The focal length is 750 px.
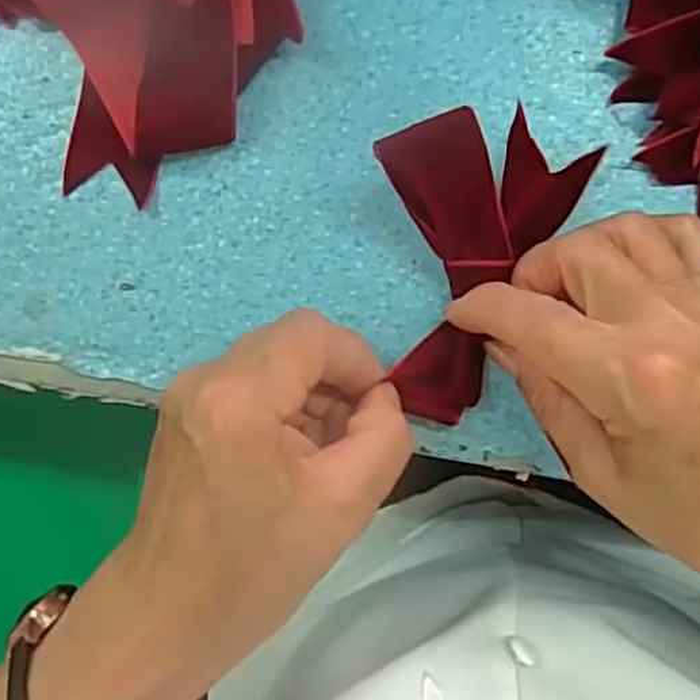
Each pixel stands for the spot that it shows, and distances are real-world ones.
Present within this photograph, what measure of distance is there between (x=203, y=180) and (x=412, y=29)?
0.338 feet

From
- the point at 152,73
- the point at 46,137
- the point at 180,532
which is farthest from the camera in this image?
the point at 46,137

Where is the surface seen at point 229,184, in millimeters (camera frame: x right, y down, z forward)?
(-49, -68, 296)

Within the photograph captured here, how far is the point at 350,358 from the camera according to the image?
0.25m

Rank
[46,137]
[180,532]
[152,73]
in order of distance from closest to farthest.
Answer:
[180,532] < [152,73] < [46,137]

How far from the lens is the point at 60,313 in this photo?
1.008 ft

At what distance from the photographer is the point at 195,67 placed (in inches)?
10.84

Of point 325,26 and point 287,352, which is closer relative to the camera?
point 287,352

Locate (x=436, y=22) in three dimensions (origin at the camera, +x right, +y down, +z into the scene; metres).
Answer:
(0.034, -0.130, 0.281)

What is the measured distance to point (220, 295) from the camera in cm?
29.8

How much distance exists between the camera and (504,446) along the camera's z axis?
0.29m

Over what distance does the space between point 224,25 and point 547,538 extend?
0.27 metres

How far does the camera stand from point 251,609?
0.751ft

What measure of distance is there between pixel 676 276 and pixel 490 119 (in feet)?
0.31

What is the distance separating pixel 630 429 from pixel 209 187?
0.591 ft

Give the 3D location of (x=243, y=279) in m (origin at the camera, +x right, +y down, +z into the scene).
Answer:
(-0.042, -0.029, 0.297)

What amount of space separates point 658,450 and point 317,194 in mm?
153

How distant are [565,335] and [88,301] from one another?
0.19 m

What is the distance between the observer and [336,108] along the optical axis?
289 millimetres

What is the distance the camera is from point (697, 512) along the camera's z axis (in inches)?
8.62

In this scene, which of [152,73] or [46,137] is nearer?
[152,73]

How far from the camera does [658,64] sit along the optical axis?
0.26 m
